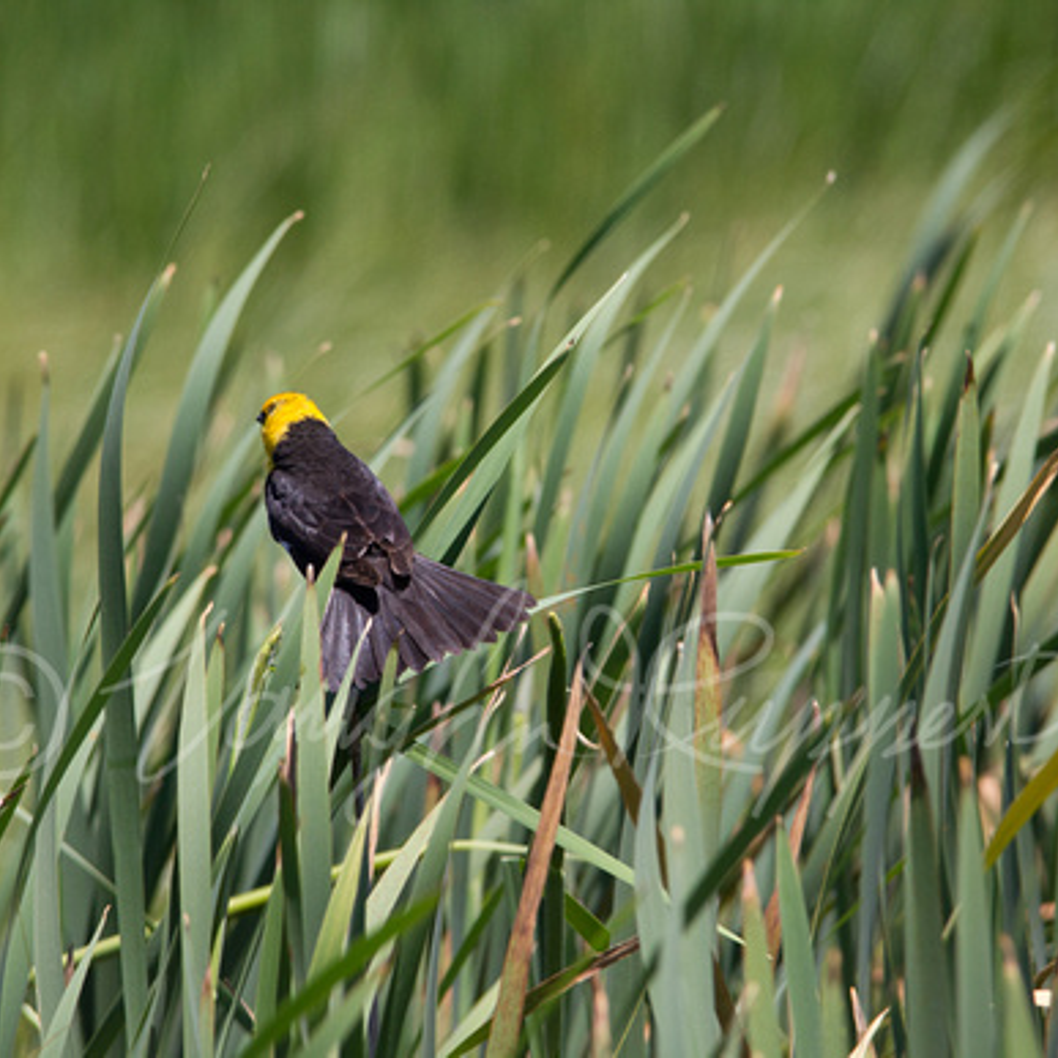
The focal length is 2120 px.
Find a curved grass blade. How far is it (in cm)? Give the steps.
Position in the image: (520, 813)
Endpoints: (411, 747), (630, 878)
Span in pixels = √((630 − 411)² + (878 − 747)²) = 255 px
True span ≈ 15.7 cm
Depth = focal length × true span / span in pixels = 2120 × 15.7 / 255 = 130.5 cm
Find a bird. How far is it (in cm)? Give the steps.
Position in the image: (370, 556)
Endpoints: (258, 416), (446, 654)
Span in pixels = √((446 − 258)² + (654 − 416)²) = 303 px
True span ≈ 22.0 cm
Depth = focal length × true span / span in pixels = 2120 × 22.0 / 303 = 153.9 cm
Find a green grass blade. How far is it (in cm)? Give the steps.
Position in the image: (118, 701)
Endpoints: (129, 1034), (157, 280)
Span in pixels = √((157 − 129)² + (1034 − 280)²) = 755 px
True span ≈ 44.9 cm
Depth = focal length × true span / span in pixels = 2120 × 44.9 / 755 = 126.1 cm
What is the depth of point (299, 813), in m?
1.21
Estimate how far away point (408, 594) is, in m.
1.49
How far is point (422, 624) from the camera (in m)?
1.46
